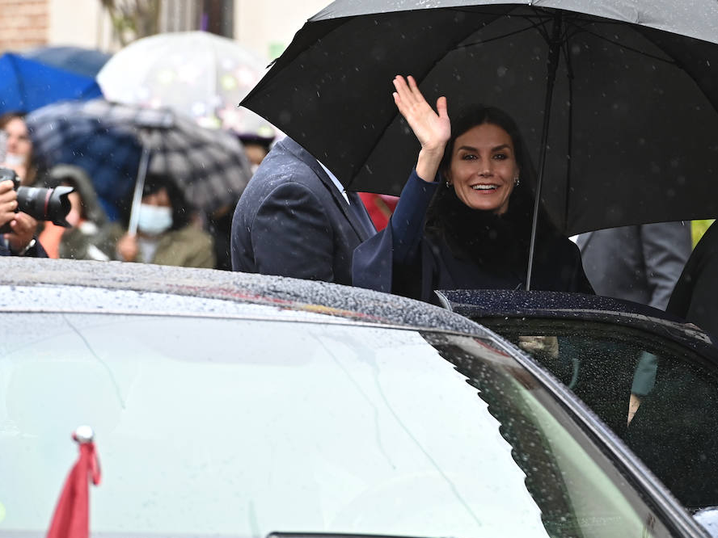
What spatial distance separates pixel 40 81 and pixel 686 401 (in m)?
15.8

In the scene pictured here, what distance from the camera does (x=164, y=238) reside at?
1938 centimetres

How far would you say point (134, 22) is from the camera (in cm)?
2720

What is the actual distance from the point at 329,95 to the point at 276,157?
0.26 meters

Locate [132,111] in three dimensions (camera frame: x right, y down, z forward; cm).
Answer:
(-146, -102, 2058)

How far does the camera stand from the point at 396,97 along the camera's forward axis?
9.67 meters

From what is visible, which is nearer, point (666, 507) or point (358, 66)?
point (666, 507)

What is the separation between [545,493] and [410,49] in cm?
442

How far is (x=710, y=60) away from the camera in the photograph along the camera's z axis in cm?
984

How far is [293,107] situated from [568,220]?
3.79 feet

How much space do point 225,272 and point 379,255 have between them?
1.86 meters

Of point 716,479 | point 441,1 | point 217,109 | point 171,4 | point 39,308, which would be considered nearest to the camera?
point 39,308

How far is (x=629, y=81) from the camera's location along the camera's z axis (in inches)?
408

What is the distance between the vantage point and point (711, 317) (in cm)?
911

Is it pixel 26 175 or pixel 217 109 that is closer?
pixel 26 175

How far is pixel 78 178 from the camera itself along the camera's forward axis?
18.7 m

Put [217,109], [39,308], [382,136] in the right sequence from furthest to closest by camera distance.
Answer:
[217,109] > [382,136] > [39,308]

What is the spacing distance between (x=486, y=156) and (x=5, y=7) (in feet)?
73.9

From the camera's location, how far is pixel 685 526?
5853 mm

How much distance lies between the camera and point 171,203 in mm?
19958

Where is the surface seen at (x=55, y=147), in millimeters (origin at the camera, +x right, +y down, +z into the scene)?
(-1910, -765, 20146)

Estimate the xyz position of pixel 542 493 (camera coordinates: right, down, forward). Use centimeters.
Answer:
(34, 41, 589)
